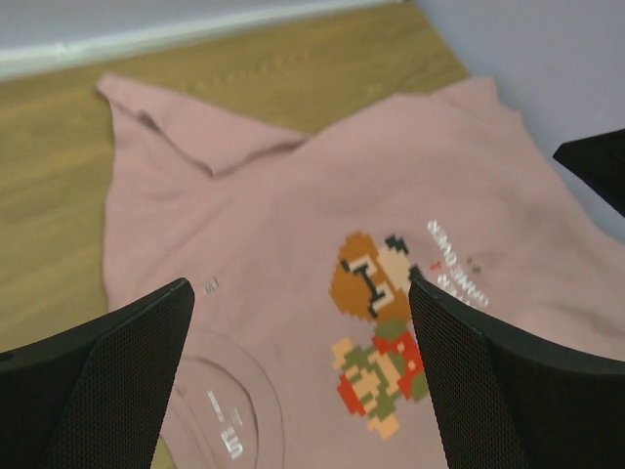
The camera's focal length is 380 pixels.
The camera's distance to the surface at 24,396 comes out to 6 cm.
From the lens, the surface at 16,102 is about 35 cm away.
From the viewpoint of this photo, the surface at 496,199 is 52 cm away.
